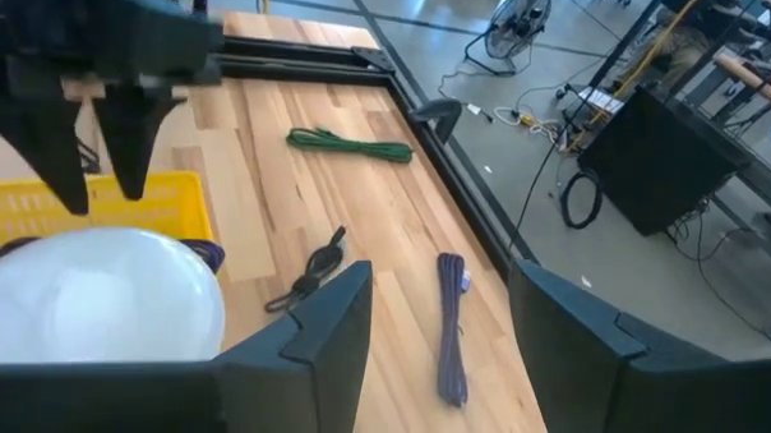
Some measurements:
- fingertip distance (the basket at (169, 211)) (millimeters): 343
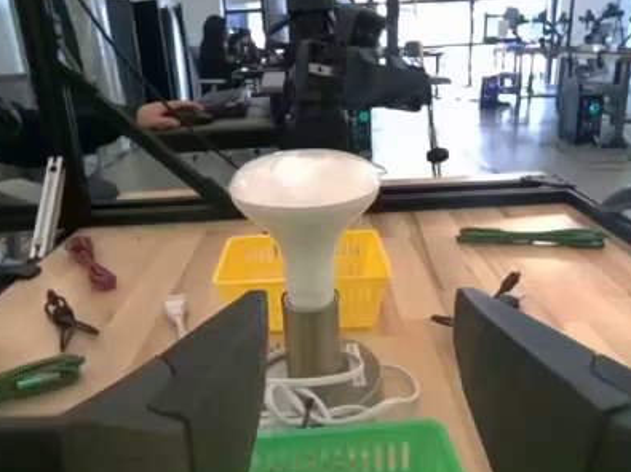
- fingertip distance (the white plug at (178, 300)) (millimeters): 417
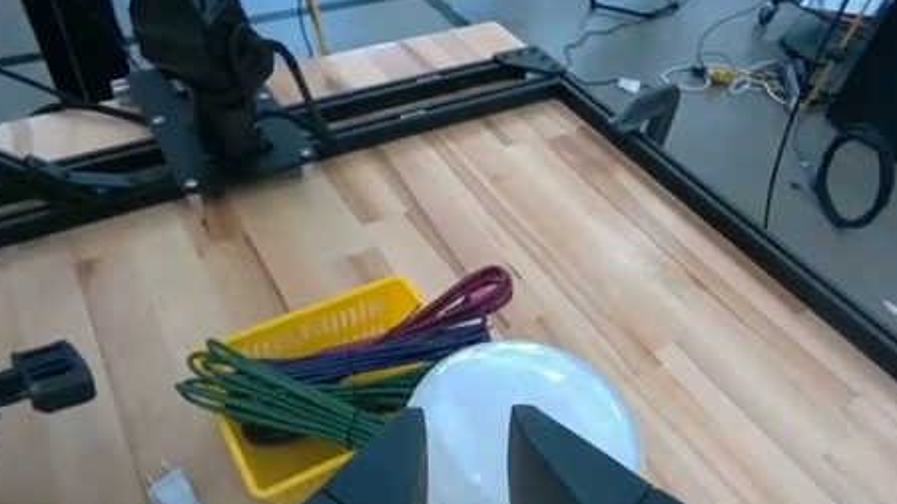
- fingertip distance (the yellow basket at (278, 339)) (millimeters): 335
